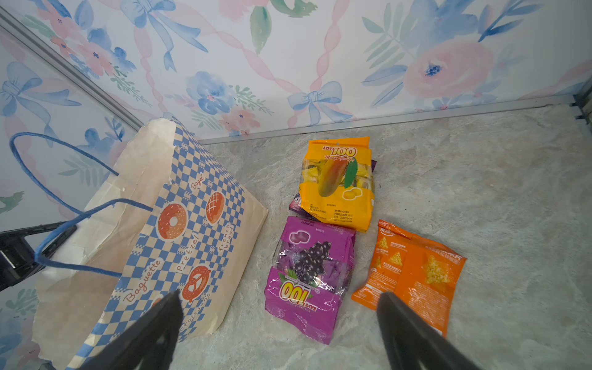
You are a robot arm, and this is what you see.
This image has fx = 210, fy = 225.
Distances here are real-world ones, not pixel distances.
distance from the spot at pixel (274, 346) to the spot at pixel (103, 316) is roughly 11 inches
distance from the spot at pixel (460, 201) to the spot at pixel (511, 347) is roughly 8 inches
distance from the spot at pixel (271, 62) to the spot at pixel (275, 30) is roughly 3 inches
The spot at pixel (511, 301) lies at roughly 12 inches from the camera.
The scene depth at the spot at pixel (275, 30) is 17 inches.
